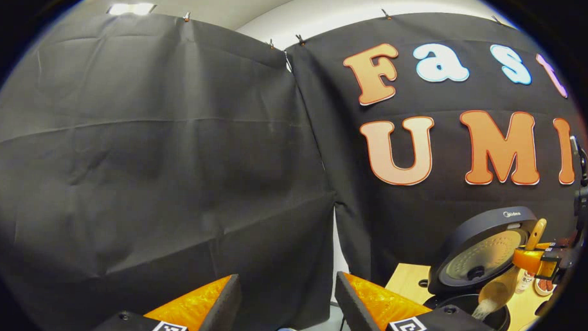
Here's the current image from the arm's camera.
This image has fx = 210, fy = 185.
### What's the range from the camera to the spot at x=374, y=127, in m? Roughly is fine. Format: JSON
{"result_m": 0.87}

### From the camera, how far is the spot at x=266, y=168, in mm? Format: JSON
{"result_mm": 741}

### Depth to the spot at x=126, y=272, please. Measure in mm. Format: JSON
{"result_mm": 285}

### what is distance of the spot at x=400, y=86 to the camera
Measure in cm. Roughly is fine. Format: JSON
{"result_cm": 75}

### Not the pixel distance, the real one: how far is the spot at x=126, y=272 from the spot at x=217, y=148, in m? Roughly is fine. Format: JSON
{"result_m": 0.47}

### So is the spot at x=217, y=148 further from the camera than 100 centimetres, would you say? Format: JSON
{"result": false}

